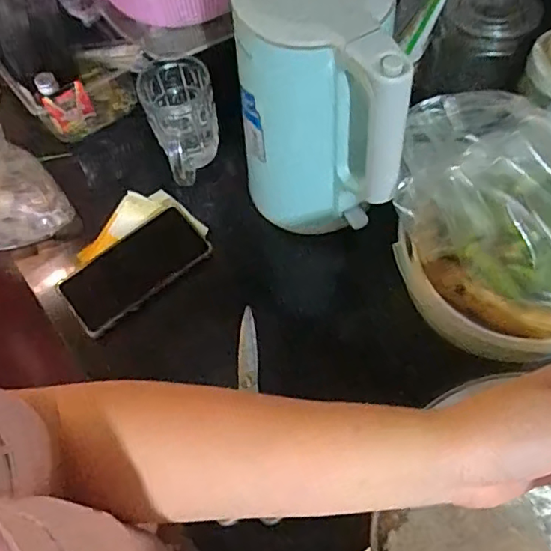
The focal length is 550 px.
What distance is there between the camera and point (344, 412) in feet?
0.992

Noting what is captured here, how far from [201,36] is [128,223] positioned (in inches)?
9.16

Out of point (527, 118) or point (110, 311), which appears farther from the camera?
point (110, 311)

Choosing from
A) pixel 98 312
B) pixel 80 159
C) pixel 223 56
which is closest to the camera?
pixel 98 312

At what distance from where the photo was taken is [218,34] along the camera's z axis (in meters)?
0.639

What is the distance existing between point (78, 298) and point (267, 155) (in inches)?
9.97

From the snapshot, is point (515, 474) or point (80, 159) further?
point (80, 159)

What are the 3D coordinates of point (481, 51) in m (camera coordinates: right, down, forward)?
(0.206, -0.224, 0.553)

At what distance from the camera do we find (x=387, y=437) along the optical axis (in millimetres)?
292

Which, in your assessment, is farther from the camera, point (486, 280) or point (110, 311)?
point (110, 311)

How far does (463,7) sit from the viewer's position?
563 mm

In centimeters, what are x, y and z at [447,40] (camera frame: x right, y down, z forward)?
(18.2, -24.9, 58.7)

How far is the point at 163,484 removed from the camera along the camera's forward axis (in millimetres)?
303

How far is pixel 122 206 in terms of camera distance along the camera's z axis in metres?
0.647

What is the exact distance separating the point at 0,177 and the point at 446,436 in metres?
0.556

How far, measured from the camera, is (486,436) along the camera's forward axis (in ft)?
0.907

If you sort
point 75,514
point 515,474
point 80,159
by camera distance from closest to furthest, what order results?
point 75,514 → point 515,474 → point 80,159

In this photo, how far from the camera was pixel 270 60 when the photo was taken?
441mm

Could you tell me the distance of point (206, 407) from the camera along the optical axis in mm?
318

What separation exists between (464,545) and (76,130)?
632mm

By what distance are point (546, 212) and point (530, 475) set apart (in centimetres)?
28.2

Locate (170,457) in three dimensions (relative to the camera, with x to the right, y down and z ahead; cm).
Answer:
(-5.8, 10.0, 30.5)

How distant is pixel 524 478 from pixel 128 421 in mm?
211
